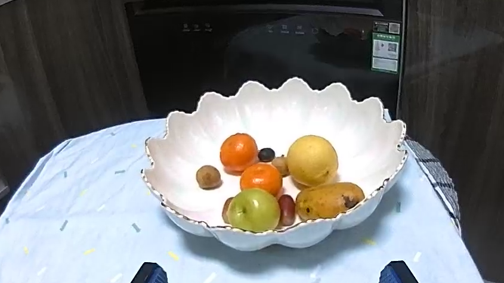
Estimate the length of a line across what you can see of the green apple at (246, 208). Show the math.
Real span ≈ 4.9 cm
Edges: (228, 206), (279, 214)
Span in pixels = √((279 - 228)² + (214 - 206)²) = 52 px
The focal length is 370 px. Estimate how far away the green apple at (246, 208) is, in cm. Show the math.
Depth = focal length · real span / span in pixels = 370 · 4.9 / 52 = 34.9 cm
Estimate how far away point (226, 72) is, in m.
0.707
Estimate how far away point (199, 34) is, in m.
0.679
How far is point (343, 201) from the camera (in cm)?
32.2
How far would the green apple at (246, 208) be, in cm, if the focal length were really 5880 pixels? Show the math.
Depth = focal length · real span / span in pixels = 5880 · 4.9 / 52 = 554.1 cm
